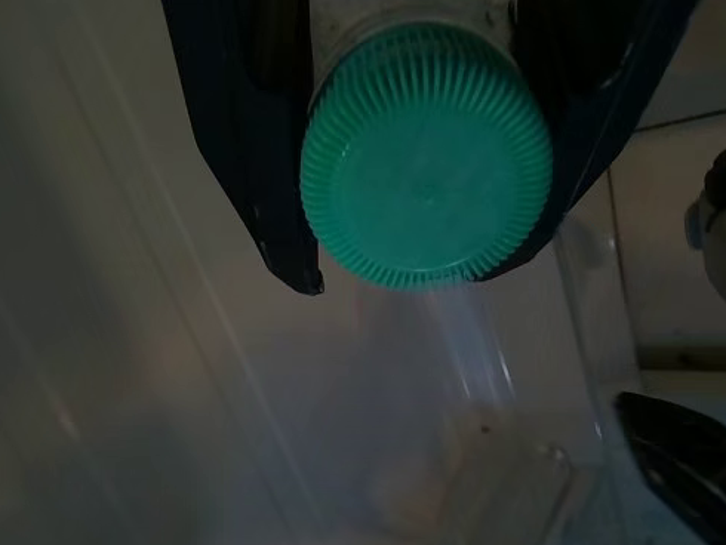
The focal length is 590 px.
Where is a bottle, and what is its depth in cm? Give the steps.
Position in the image: (427, 151)
Edge pixels: (302, 164), (548, 140)
Size in pixels = √((548 − 302)² + (164 − 140)²) = 247 px
Actual size ≈ 2.9 cm
Depth = focal length × actual size / size in pixels = 590 × 2.9 / 247 = 6.9 cm
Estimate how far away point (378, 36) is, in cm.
6.4
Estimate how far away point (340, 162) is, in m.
0.068
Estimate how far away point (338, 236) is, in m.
0.073
